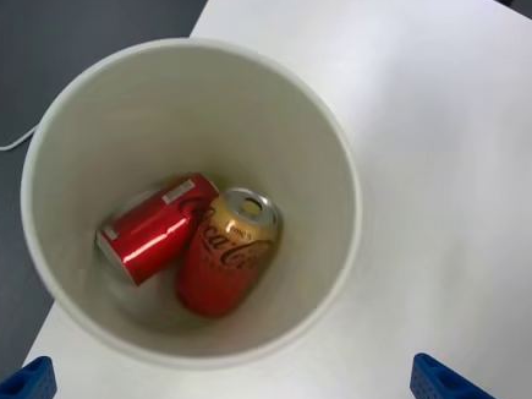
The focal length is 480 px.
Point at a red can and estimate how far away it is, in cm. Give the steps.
Pixel: (152, 233)
Edge pixels: (112, 261), (216, 192)
Size in pixels = sqrt((216 - 112)**2 + (261 - 192)**2) = 125 px
True size ~ 11.6 cm
Distance = focal length * true size / size in pixels = 480 * 11.6 / 125 = 44.5 cm
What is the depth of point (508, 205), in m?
0.622
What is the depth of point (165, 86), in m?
0.361
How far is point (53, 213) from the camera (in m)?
0.315
